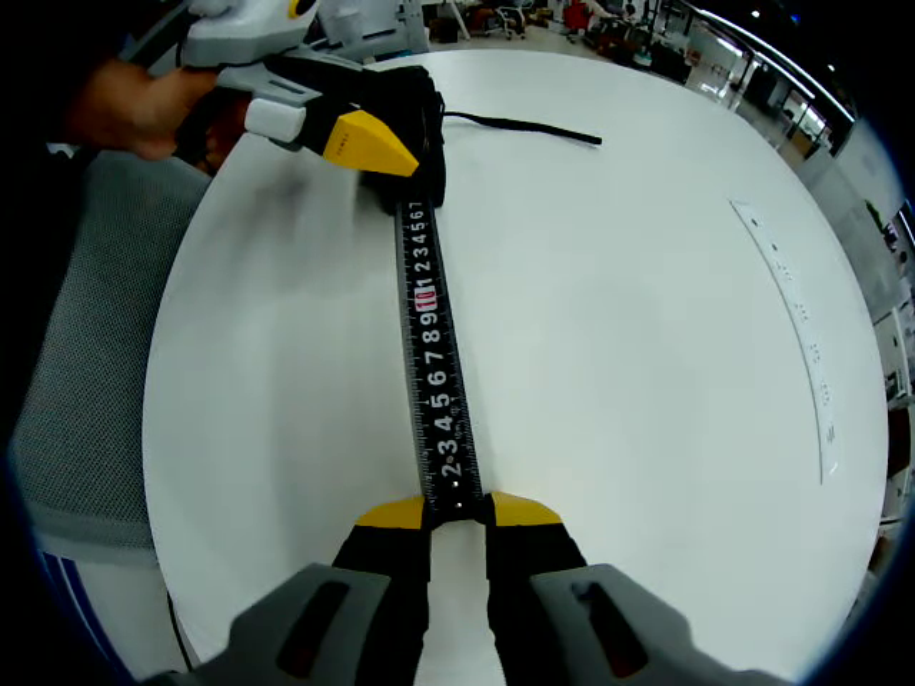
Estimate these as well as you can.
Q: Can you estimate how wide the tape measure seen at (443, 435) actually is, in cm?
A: 2.2 cm
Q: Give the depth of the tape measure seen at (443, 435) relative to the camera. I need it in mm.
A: 113 mm
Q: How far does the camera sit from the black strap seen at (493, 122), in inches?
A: 8.1 in
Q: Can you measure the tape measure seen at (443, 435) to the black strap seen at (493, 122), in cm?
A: 25.5 cm
